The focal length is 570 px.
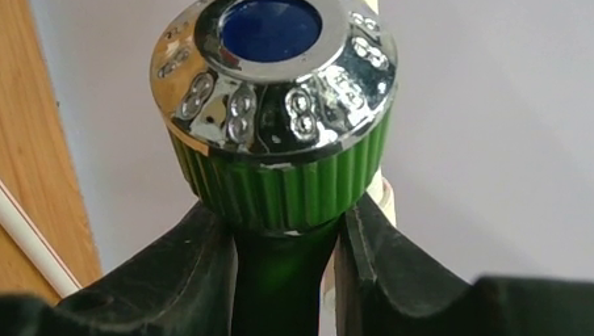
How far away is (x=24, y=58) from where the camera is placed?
64.5 cm

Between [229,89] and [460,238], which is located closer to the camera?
[229,89]

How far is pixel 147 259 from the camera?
9.0 centimetres

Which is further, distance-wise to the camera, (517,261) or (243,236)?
(517,261)

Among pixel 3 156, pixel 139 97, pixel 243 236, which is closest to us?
pixel 243 236

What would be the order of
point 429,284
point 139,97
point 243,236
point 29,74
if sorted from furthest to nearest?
point 139,97
point 29,74
point 243,236
point 429,284

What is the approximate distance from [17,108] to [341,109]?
63.1cm

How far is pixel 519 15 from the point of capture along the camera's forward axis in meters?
0.664

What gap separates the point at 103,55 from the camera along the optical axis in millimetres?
709

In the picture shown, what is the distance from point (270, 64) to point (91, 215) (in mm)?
752

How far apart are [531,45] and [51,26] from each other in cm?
59.8

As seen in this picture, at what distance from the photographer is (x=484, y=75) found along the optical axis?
0.694 metres

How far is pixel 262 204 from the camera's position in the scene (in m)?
0.099

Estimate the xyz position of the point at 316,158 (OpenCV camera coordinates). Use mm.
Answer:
(3, -2, 91)

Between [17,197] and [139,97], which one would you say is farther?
[139,97]

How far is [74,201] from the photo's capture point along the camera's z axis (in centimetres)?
73.6

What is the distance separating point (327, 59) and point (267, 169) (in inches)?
0.81

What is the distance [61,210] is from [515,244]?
59.6 centimetres

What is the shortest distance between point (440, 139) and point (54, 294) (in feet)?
1.675

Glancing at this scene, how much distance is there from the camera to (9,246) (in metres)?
0.599

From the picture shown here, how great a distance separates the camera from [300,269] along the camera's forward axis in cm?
11.4

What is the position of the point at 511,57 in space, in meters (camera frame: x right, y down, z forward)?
(0.262, -0.136, 0.683)

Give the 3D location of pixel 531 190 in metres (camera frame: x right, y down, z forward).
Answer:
(0.306, 0.028, 0.747)
